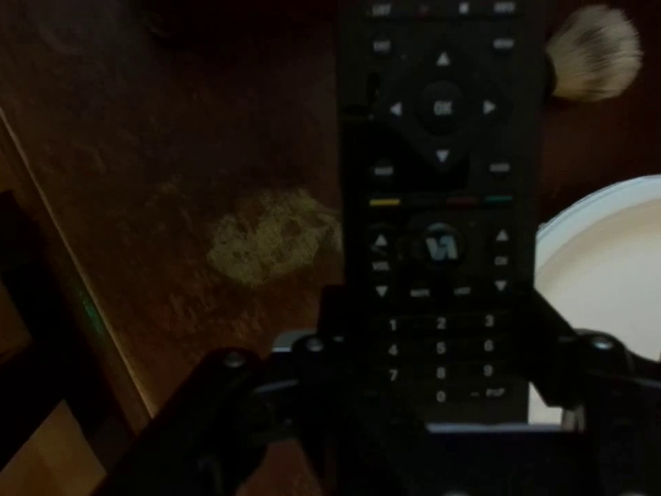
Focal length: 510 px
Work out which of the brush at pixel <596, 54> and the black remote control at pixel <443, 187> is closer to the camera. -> The black remote control is closest.
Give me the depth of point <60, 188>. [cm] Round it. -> 28 centimeters.
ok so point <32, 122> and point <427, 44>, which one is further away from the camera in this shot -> It's point <32, 122>.
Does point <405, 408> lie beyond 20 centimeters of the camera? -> no
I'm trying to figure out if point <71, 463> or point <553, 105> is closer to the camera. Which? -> Point <553, 105> is closest.
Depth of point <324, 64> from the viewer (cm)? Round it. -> It's about 30 centimeters away.
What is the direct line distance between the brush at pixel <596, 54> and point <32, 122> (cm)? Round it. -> About 32 centimeters apart.
